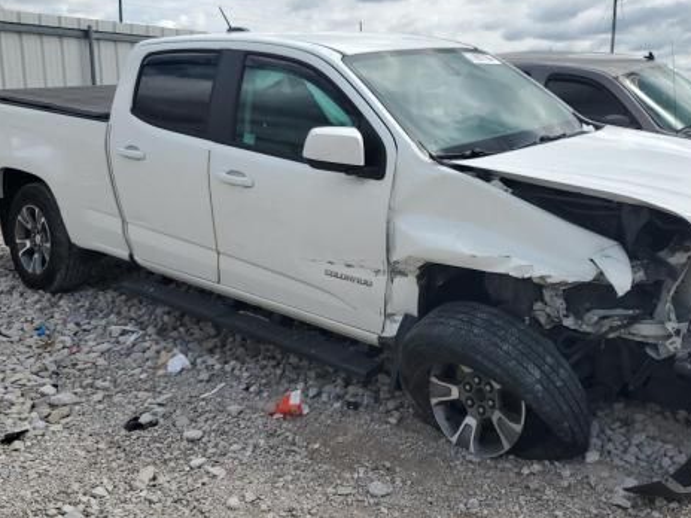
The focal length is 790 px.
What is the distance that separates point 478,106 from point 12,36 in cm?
897

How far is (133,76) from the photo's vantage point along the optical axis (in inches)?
204

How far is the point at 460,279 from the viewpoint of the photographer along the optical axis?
12.7ft

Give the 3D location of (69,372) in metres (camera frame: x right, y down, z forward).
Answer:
(-1.67, 0.69, 4.87)

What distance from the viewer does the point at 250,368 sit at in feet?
15.9

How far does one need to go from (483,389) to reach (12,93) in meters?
4.61

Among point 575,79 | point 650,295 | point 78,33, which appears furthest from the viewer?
point 78,33

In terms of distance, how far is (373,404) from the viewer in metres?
4.36

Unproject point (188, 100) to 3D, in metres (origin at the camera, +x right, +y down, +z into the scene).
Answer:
(-0.93, -0.94, 4.75)

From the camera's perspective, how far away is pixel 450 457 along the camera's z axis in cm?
377

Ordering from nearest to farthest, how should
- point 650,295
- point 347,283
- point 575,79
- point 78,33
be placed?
1. point 650,295
2. point 347,283
3. point 575,79
4. point 78,33

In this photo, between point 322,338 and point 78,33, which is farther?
point 78,33

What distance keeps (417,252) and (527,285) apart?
20.7 inches

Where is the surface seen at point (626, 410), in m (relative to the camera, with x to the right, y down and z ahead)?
(1.49, 0.80, 4.16)

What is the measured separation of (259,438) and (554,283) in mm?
1722

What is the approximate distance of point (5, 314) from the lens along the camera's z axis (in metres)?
5.77

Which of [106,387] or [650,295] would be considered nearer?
[650,295]

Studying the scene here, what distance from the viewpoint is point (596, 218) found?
3464 millimetres

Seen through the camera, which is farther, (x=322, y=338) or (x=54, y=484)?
(x=322, y=338)

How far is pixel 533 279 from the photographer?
3.32 m

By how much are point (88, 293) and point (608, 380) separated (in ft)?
13.2

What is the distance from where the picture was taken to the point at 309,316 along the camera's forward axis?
426cm

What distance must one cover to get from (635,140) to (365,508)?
251 centimetres
